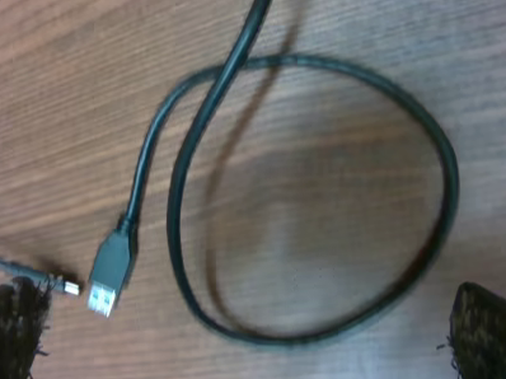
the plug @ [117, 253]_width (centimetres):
2
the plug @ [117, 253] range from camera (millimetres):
185
